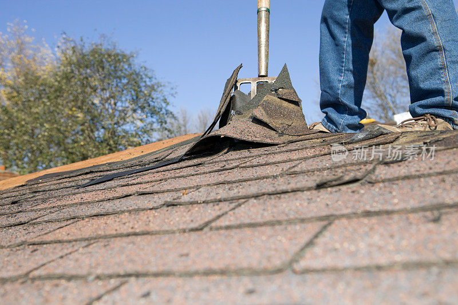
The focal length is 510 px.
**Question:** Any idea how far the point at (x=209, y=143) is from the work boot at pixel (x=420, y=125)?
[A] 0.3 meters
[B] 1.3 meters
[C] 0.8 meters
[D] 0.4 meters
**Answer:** [C]

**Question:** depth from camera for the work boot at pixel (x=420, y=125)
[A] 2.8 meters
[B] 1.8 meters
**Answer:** [B]

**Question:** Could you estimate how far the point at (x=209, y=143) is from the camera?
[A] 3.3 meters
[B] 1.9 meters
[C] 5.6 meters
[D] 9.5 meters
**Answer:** [B]

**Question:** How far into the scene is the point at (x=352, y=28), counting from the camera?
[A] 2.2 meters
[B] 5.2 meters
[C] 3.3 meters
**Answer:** [A]

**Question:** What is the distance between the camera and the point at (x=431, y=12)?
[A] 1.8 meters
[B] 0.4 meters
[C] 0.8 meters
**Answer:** [A]

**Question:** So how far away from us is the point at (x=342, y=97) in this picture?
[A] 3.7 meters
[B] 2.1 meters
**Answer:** [B]

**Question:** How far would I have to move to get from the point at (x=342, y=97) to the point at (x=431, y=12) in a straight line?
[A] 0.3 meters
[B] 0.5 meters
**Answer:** [B]

